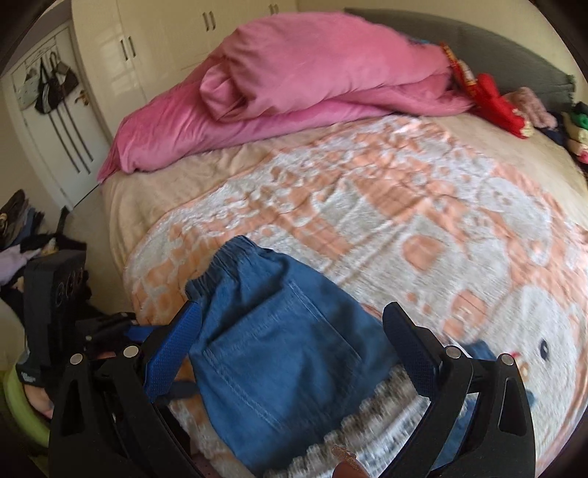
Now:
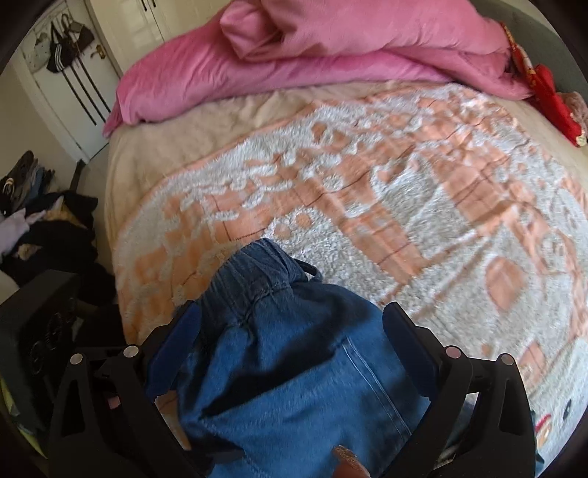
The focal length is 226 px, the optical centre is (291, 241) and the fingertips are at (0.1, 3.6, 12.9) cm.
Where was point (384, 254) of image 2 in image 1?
[321, 245]
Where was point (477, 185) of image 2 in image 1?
[393, 191]
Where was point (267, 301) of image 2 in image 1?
[244, 259]
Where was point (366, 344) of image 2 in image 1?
[306, 286]
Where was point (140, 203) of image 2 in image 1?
[147, 233]
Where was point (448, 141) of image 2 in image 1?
[375, 164]
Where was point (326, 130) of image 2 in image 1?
[281, 171]
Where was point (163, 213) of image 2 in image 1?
[168, 237]
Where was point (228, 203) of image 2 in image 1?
[216, 226]
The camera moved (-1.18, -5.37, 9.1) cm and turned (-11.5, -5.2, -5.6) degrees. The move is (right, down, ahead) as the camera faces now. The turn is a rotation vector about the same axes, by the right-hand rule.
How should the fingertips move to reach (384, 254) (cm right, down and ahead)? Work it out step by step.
In image 1: (321, 245)
Lens distortion: small
With the camera's turn undone = (321, 245) rotated by (11.5, 5.2, 5.6) degrees = (345, 203)
Parallax in y = 203 − 254 = -51 px
Pixels from centre = 203 − 241 = -38 px
Depth = (focal length × move down − pixels from centre × move ahead) / parallax = (226 × (-5.37) − (-38) × 9.1) / (-51) = (-1213.62 − (-345.8)) / (-51) = -867.82 / (-51) = 17.0 cm
Right of the camera ≈ 7.4 cm
Down from the camera ≈ 1.1 cm
Offset = (right, down, depth) − fingertips = (7.4, 1.1, 17.0) − (0.1, 3.6, 12.9) = (7.3, -2.5, 4.1) cm
Between the fingers? no
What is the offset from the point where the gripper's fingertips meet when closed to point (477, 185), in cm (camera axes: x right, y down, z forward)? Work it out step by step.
In image 1: (393, 191)
Lens distortion: too large to triangulate
Depth ≈ 17.1 cm
Right of the camera ≈ 19.4 cm
Down from the camera ≈ -5.8 cm
Offset = (right, down, depth) − fingertips = (19.4, -5.8, 17.1) − (0.1, 3.6, 12.9) = (19.3, -9.4, 4.2) cm
Between the fingers? no
